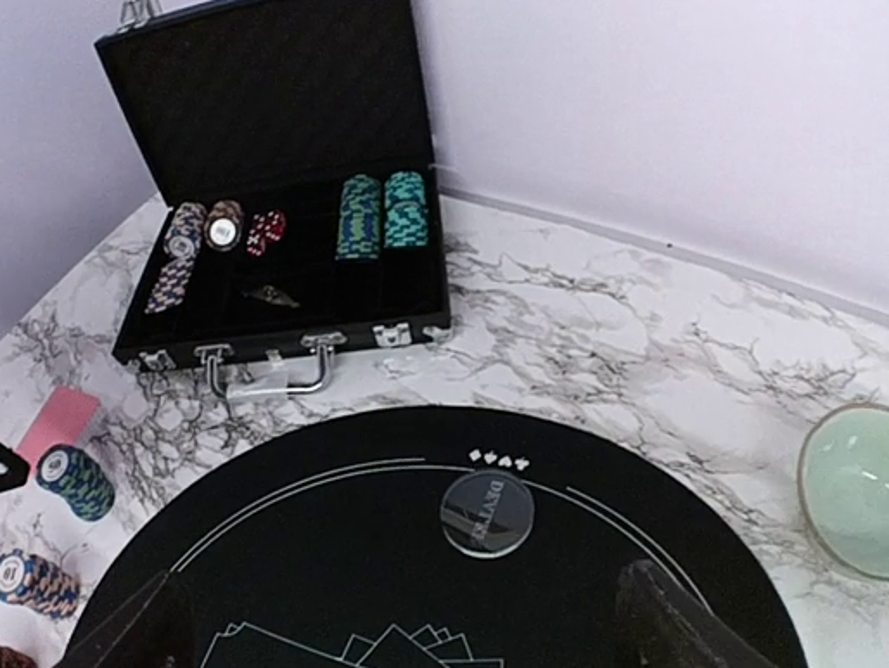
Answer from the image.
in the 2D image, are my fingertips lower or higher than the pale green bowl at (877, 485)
lower

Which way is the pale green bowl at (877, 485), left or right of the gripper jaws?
right

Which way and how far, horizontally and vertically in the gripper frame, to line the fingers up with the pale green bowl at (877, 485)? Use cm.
30.7 cm to the right, then 14.3 cm down

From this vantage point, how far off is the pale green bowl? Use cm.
28.8 cm

